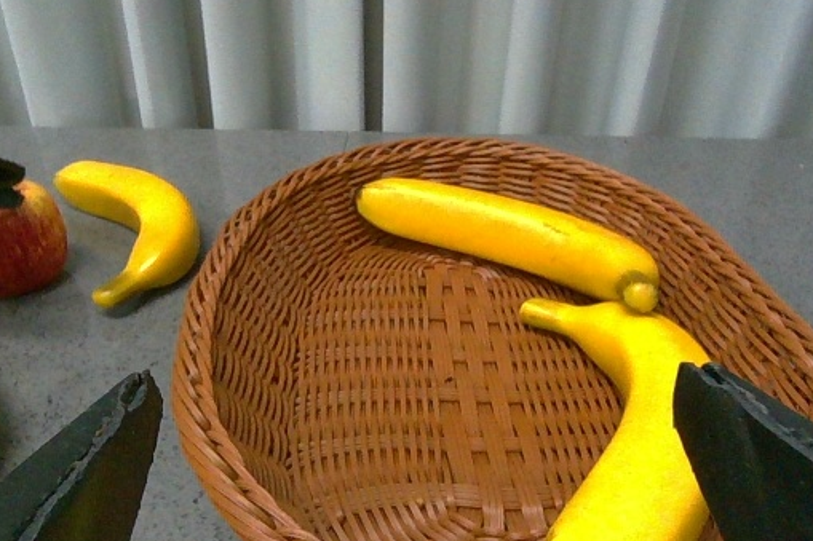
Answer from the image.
<question>Cutting a strip off one side of this photo to lose the red apple but keep the larger banana @ <539, 240>, which side should I cut, left or right?</question>
<answer>Left.</answer>
<question>With x increasing rightward in the image, would sorting the list [the larger banana @ <539, 240>, the red apple] by descending x leave it unchanged?</question>
<answer>Yes.</answer>
